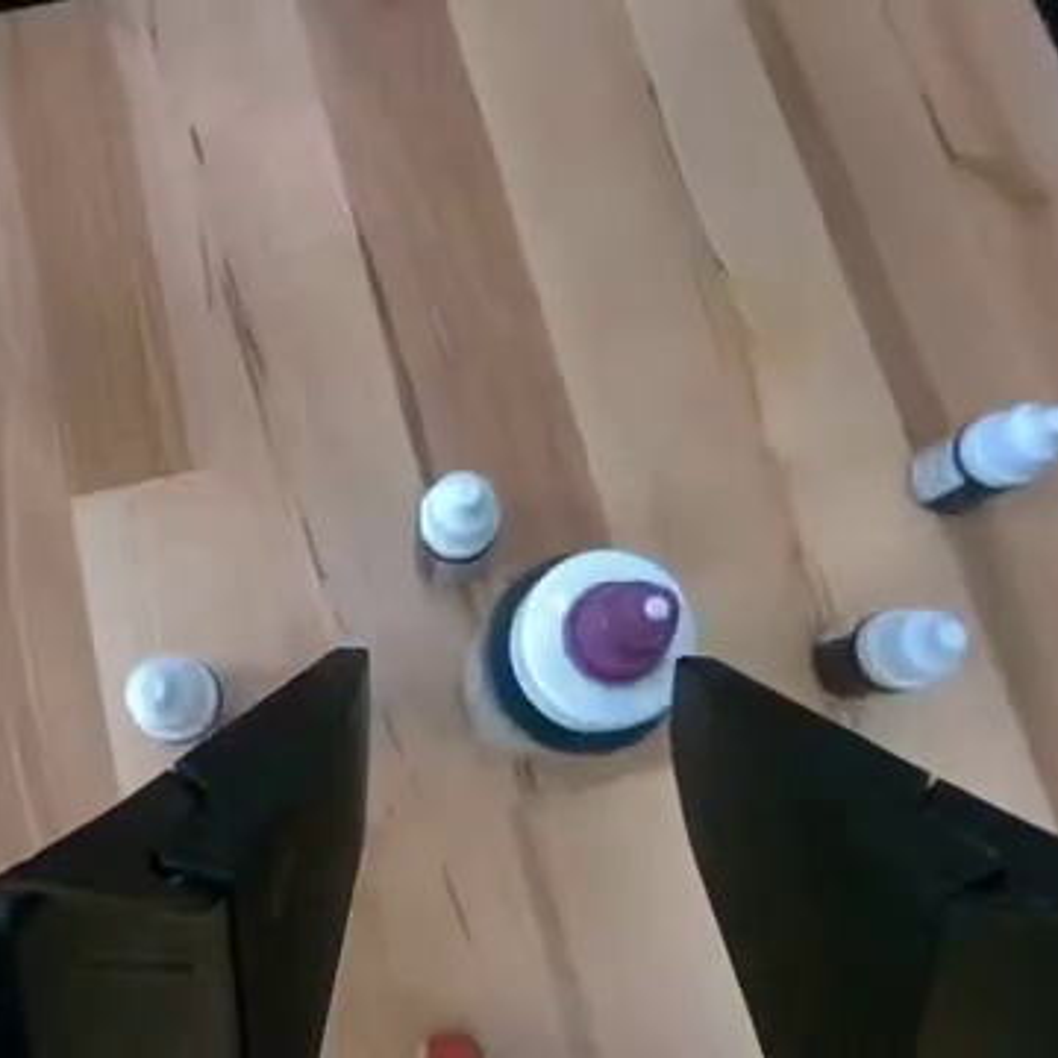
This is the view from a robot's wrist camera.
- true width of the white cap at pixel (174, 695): 0.7in
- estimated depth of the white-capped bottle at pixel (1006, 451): 8.6in
